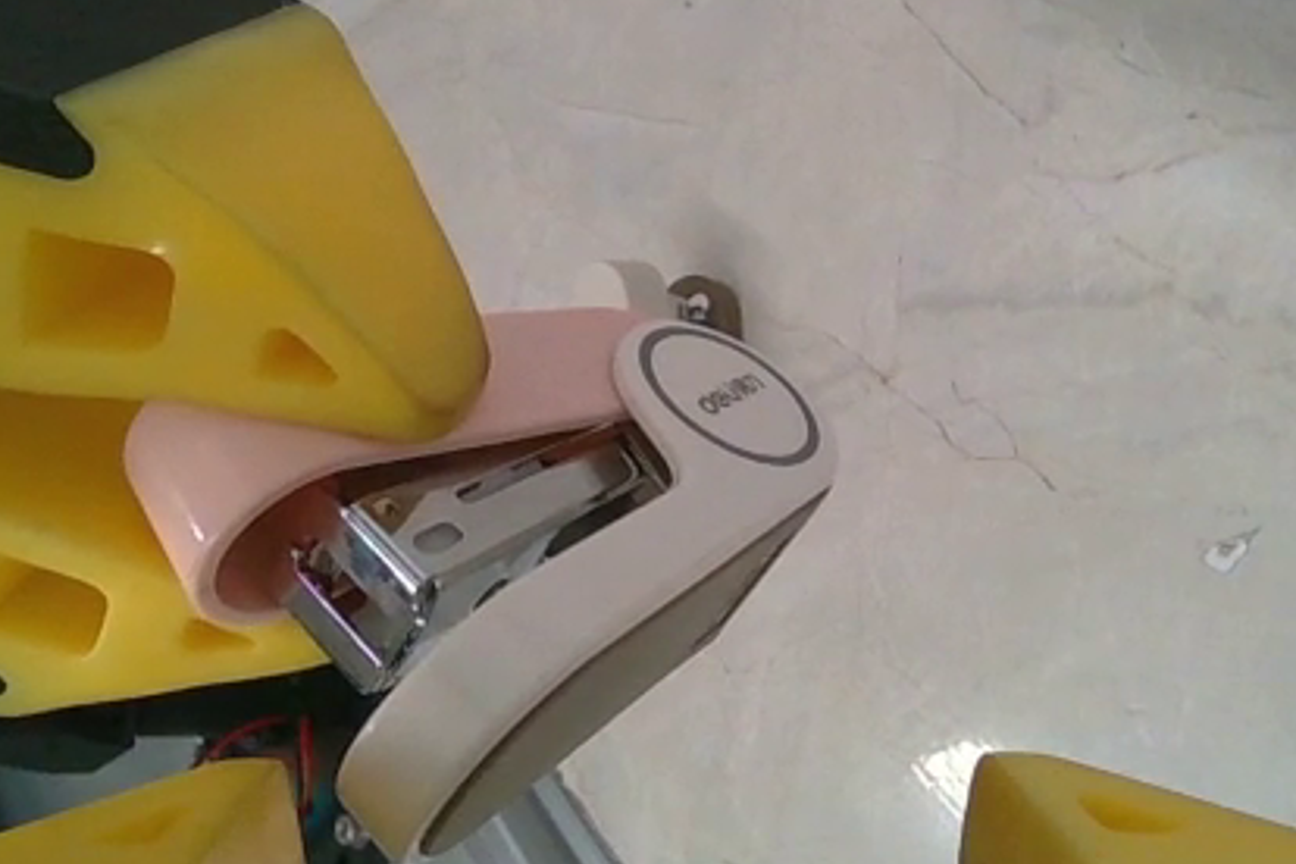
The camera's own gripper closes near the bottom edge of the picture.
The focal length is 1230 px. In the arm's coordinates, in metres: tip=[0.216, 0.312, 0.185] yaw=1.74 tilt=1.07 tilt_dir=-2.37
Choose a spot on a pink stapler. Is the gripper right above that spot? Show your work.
Pink stapler: at (527, 590)
Spot straight below the gripper: (625, 825)
Error right in the picture ≈ 0.001 m
Error up in the picture ≈ 0.017 m
Picture right, in the arm's axes = (cos(yaw), sin(yaw)) = (cos(1.74), sin(1.74)) = (-0.168, 0.986)
Picture up, in the arm's axes = (-sin(yaw), cos(yaw)) = (-0.986, -0.168)
Move = error right × picture right + error up × picture up = 0.001 × (-0.168, 0.986) + 0.017 × (-0.986, -0.168) = (-0.017, -0.002) m
Goal = tip + move = (0.216, 0.312) + (-0.017, -0.002) = (0.199, 0.310) m
Distance to move = √((-0.017)² + (-0.002)²) = 0.017 m
Lined up (within 0.02 m)? 0.017 < 0.02, so yes
